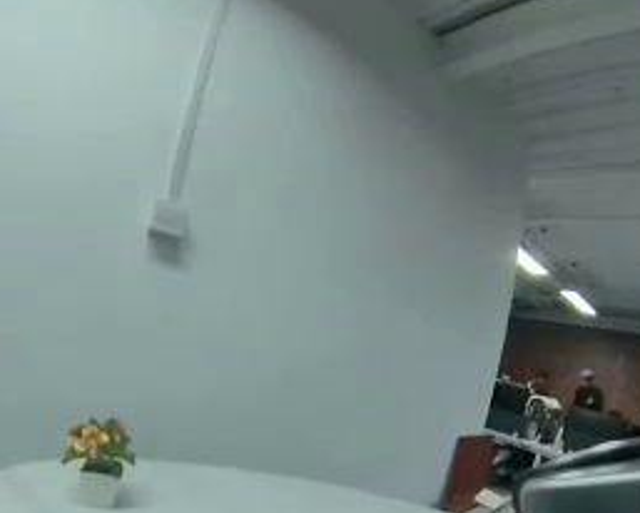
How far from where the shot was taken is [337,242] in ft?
4.442

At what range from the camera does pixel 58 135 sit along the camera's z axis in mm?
870

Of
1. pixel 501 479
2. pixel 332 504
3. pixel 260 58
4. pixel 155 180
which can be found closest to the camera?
pixel 332 504

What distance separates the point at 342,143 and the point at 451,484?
1.738 metres

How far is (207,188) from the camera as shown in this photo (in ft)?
3.604

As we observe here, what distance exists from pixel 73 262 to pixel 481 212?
5.722 ft

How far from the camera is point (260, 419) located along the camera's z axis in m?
1.150

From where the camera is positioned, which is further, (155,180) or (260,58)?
(260,58)

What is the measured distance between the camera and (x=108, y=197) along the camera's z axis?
0.940 m

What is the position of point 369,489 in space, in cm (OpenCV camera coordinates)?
(24.0, 99.6, 141.6)

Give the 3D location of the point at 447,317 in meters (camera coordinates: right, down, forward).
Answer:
(0.586, 0.262, 1.688)

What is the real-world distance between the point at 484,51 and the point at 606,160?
1349 millimetres

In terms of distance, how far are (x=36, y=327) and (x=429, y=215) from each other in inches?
58.58

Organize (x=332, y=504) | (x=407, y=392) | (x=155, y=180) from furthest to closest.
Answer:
(x=407, y=392)
(x=155, y=180)
(x=332, y=504)

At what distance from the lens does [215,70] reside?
1.122 meters

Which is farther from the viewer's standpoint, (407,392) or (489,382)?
(489,382)

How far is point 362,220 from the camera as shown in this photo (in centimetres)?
142.0

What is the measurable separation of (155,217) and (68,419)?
24.25 inches

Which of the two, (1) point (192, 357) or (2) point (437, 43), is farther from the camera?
(2) point (437, 43)

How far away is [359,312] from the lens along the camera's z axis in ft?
4.590

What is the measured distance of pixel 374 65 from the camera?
1488mm

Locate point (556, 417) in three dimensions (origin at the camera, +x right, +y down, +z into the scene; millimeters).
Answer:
(2373, 1432, 3163)

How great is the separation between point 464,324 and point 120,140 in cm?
160.0
